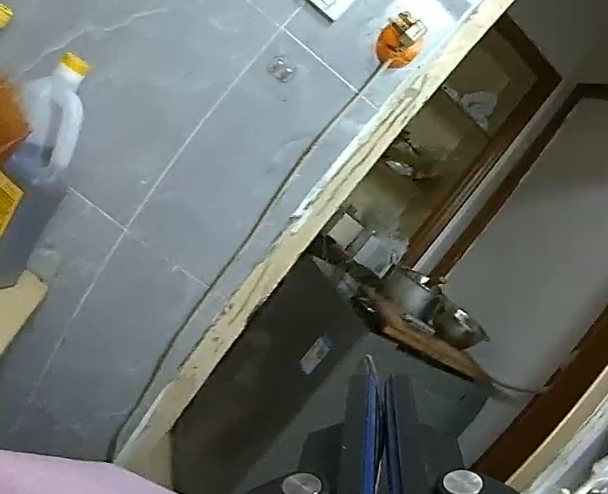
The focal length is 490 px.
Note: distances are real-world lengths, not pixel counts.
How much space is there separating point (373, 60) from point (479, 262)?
1326mm

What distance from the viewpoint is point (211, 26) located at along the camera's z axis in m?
0.52

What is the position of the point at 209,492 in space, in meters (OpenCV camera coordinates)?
(-0.282, 0.670, 1.231)

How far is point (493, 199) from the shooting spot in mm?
1858

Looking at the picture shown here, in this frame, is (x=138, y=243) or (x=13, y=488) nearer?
(x=13, y=488)

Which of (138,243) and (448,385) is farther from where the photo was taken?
(448,385)

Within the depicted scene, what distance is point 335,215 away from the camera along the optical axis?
190.5 cm

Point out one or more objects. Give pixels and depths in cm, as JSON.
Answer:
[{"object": "oil jug", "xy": [26, 171], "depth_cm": 43.2}]

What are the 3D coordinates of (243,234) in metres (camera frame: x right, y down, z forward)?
(-0.073, -0.015, 0.596)

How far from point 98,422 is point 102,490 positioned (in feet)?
1.15

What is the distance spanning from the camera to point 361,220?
2061 mm

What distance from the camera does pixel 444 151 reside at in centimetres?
204.5

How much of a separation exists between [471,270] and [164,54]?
58.30 inches

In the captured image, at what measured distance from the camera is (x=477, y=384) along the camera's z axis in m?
1.23

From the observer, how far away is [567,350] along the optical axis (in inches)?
45.11

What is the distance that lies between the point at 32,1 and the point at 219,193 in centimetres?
33.8

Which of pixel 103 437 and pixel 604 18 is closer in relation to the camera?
pixel 103 437

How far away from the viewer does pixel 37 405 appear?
599 millimetres
